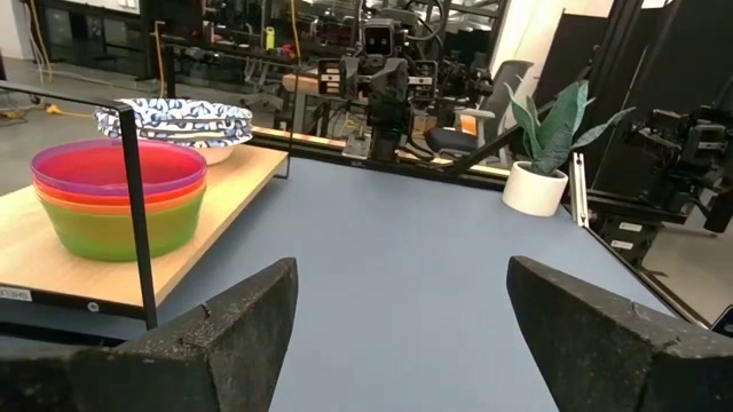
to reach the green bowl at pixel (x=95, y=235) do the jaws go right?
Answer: No.
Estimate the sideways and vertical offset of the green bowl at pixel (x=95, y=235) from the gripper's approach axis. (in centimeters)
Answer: Move 22.1cm left and 5.8cm down.
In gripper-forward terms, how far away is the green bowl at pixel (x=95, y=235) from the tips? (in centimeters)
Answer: 16.1cm from the fingertips.
